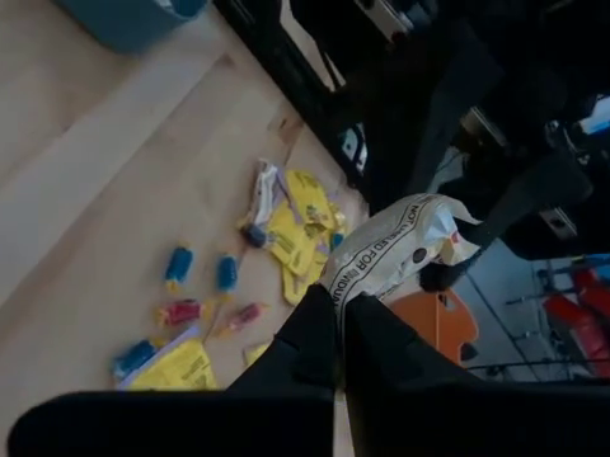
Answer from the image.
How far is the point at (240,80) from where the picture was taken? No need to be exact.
Around 48 centimetres.

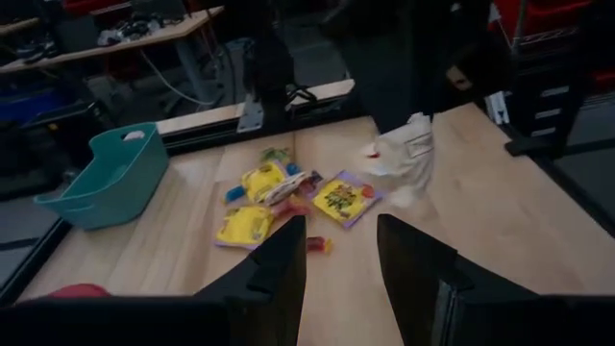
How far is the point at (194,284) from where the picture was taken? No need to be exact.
Around 38 centimetres.

